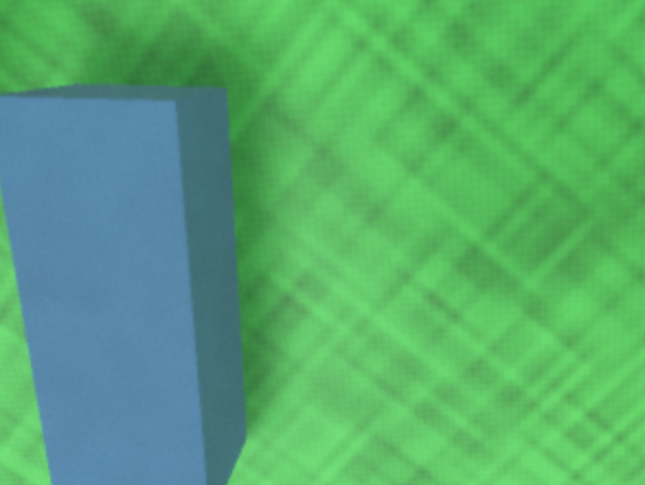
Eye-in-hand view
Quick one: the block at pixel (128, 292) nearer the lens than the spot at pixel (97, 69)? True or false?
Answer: True.
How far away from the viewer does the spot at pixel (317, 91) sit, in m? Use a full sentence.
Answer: Looking through the camera, the spot at pixel (317, 91) is about 0.170 metres away.
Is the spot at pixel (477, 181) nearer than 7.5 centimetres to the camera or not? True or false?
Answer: False.
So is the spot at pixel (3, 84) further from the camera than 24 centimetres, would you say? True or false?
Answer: False.
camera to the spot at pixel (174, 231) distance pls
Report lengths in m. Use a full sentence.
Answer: The depth of the spot at pixel (174, 231) is 0.145 metres.
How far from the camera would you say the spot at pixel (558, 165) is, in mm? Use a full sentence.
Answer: The spot at pixel (558, 165) is at a depth of 167 millimetres.
